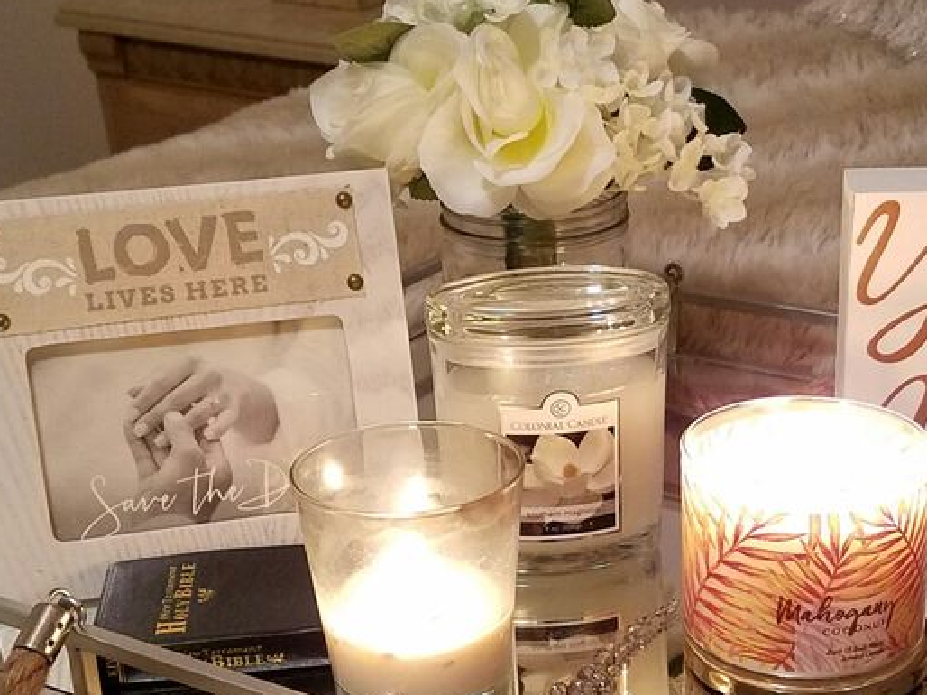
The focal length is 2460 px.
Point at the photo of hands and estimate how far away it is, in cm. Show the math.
Pixel: (183, 423)
Edge pixels: (44, 461), (350, 378)
Apparent size = sqrt((350 - 44)**2 + (461 - 378)**2) = 317 px
Physical size ~ 13.9 cm
Depth = focal length * physical size / apparent size = 2460 * 13.9 / 317 = 107.9 cm
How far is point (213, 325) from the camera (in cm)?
107.9
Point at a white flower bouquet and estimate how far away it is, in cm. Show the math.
Pixel: (531, 89)
Edge pixels: (329, 71), (738, 123)
Apparent size = sqrt((738 - 329)**2 + (123 - 71)**2) = 412 px
Physical size ~ 17.9 cm
Depth = focal length * physical size / apparent size = 2460 * 17.9 / 412 = 106.9 cm
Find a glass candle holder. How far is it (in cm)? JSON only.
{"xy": [415, 565], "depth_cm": 95.4}
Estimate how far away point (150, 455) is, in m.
1.075
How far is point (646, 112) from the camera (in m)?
1.068
